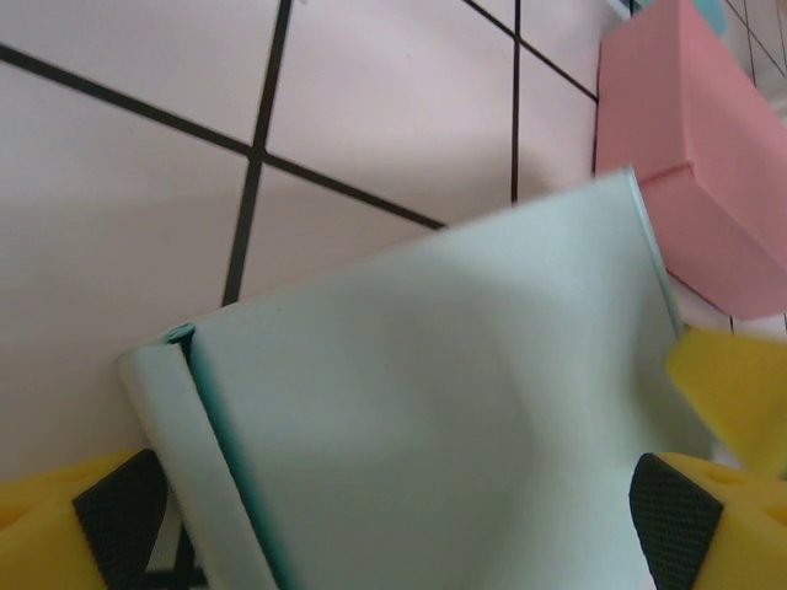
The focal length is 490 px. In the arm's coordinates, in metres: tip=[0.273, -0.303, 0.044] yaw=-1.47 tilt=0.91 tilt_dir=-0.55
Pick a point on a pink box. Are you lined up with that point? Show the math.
Pink box: at (701, 148)
Going straight down, the gripper lands at: (398, 474)
Offset right in the image ~ 0.146 m
Offset up in the image ~ 0.115 m
Image right, in the arm's axes = (cos(yaw), sin(yaw)) = (cos(-1.47), sin(-1.47)) = (0.101, -0.995)
Image up, in the arm's axes = (-sin(yaw), cos(yaw)) = (0.995, 0.101)
Move = offset right * image right + offset up * image up = 0.146 * (0.101, -0.995) + 0.115 * (0.995, 0.101) = (0.129, -0.134) m
Goal = tip + move = (0.273, -0.303) + (0.129, -0.134) = (0.402, -0.437) m
Distance to move = sqrt(0.129**2 + (-0.134)**2) = 0.186 m
Lined up (within 0.02 m)? 0.186 >= 0.02, so no
